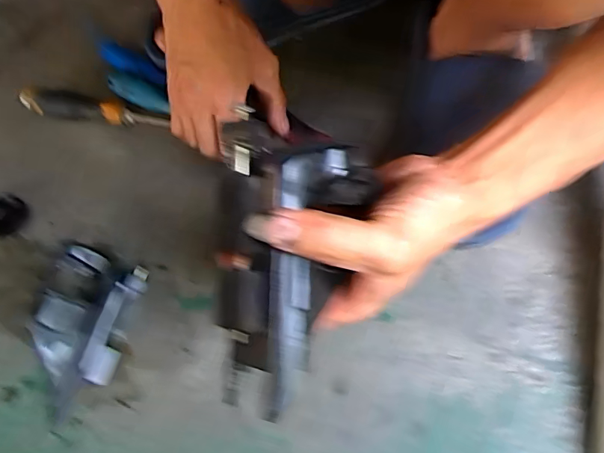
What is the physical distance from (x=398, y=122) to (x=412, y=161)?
184mm

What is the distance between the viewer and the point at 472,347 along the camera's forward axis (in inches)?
15.06

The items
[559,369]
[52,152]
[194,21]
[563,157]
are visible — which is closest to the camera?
[563,157]

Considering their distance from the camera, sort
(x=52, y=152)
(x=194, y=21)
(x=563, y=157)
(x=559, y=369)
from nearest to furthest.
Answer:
(x=563, y=157), (x=194, y=21), (x=559, y=369), (x=52, y=152)

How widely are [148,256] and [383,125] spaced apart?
26.4 centimetres

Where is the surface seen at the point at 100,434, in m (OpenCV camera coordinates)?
(-0.169, 0.174, 0.361)

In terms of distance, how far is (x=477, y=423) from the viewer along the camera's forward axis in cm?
36.4

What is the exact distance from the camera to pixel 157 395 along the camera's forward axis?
37.5 cm

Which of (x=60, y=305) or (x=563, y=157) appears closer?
(x=563, y=157)

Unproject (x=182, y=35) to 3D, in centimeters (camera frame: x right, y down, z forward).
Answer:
(-9.3, -14.8, 33.9)

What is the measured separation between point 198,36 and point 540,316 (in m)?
0.357

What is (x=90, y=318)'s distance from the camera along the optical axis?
1.127ft

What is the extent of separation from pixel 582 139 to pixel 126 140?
0.414 metres

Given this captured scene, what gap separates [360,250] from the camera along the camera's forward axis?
0.713 ft

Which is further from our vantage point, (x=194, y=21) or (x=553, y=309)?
(x=553, y=309)

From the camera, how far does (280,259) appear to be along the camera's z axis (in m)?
0.229

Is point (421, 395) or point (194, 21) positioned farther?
point (421, 395)

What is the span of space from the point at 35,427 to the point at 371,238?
0.352 m

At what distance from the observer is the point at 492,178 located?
253 mm

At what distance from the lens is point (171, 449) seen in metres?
0.360

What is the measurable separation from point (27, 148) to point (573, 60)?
0.495 meters

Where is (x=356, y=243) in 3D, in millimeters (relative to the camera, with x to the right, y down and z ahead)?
(26, 8, 217)

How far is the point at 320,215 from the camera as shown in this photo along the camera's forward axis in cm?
21.6
